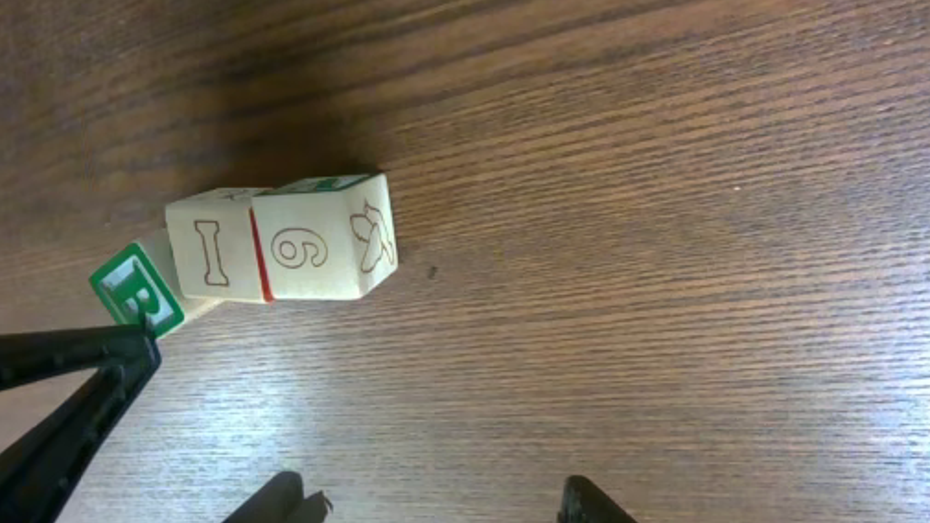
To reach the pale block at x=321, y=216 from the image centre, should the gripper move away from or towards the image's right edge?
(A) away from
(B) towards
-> (A)
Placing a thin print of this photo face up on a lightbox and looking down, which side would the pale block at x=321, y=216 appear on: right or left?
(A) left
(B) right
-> (A)
